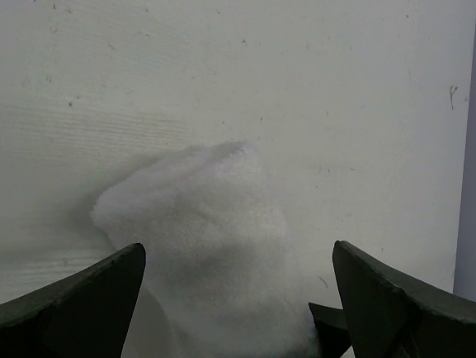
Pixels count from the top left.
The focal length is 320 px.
1. fingertips to the white towel at (x=223, y=274), forward component along the tool axis only?
0.010m
2. Could you work out how far sideways the hand has to go to line up with the white towel at (x=223, y=274)?
left: 0.012m
